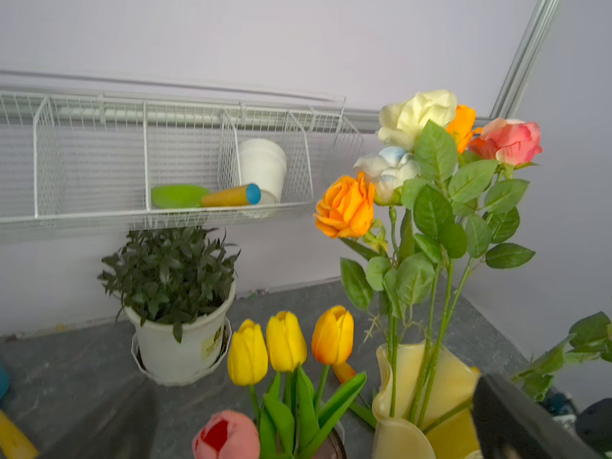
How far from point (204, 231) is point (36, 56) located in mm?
306

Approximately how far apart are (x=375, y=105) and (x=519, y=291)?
53.4 cm

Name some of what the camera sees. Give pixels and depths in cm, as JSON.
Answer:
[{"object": "potted plant", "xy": [176, 301], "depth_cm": 48.4}, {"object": "pink tulip", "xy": [226, 444], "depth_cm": 20.8}]

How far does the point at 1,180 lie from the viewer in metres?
0.476

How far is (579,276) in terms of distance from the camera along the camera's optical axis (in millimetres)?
667

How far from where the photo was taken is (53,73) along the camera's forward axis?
0.434m

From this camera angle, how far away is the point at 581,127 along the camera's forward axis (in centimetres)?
64.0

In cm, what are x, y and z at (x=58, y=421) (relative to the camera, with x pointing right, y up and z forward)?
(-35.0, -25.3, 49.4)

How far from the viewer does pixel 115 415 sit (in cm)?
8.1

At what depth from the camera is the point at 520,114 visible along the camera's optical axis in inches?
29.33

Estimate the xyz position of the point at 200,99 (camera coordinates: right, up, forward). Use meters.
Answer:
(-0.165, 0.192, 0.510)

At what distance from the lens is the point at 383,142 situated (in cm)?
34.8

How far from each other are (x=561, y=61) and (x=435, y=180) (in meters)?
0.579

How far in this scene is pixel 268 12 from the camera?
48.5 cm

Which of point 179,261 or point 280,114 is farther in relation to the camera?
point 280,114

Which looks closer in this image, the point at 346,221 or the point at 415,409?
the point at 346,221

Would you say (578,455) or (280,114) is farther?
(280,114)

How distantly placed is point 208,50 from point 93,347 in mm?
503
